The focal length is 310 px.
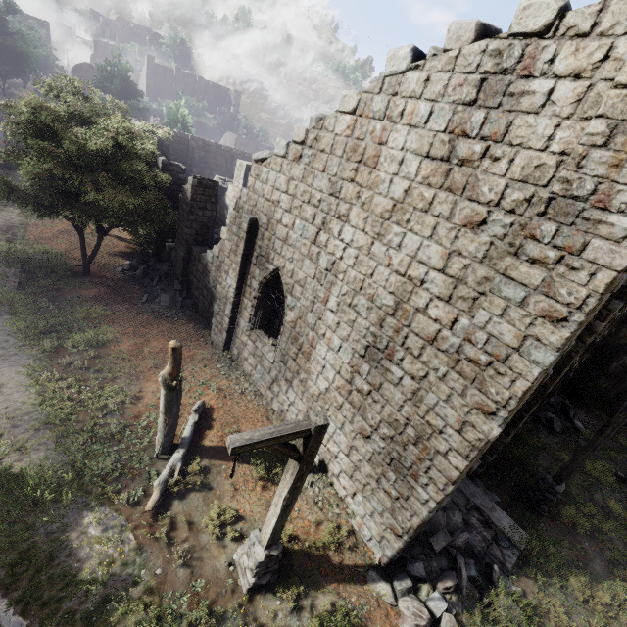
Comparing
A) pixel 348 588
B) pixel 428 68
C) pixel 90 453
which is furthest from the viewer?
pixel 90 453

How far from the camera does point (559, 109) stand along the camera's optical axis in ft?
15.4

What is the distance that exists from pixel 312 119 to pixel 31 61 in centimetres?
5448

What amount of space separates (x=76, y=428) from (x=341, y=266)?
8.59 metres

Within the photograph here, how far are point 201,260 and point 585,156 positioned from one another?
14069 mm

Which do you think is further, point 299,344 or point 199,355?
point 199,355

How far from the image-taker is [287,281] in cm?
1032

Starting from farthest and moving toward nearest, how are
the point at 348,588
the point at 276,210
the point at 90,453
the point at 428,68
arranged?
the point at 276,210
the point at 90,453
the point at 348,588
the point at 428,68

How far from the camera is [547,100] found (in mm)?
4781

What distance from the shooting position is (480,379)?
18.7ft

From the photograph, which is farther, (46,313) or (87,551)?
(46,313)

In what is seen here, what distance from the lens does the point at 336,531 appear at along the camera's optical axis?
8.09 m

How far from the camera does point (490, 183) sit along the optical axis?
5.50 meters

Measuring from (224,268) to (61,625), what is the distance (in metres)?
10.3

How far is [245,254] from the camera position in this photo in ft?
38.3

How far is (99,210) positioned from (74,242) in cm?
822

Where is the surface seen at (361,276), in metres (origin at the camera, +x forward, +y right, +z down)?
(7.94, 1.23, -0.93)

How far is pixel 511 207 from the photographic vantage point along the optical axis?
208 inches

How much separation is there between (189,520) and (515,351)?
801cm

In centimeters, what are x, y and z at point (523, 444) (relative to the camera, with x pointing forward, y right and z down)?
(1426, 956, 595)

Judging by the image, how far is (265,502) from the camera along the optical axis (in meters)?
8.37

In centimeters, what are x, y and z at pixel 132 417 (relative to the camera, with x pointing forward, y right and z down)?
(956, -551, 318)

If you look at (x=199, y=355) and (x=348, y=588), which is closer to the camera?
(x=348, y=588)
